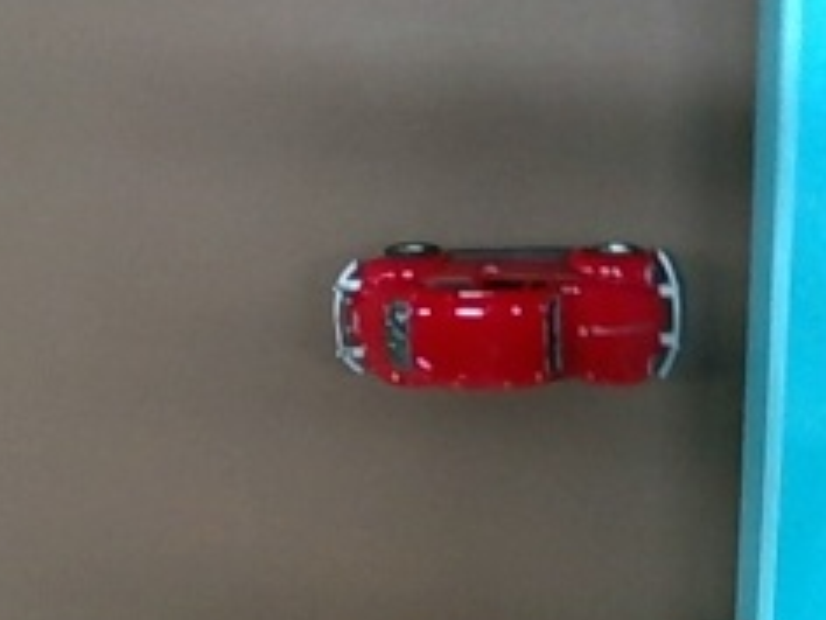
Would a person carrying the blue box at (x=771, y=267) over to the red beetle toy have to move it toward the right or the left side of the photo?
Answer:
left
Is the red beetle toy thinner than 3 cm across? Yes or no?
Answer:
No
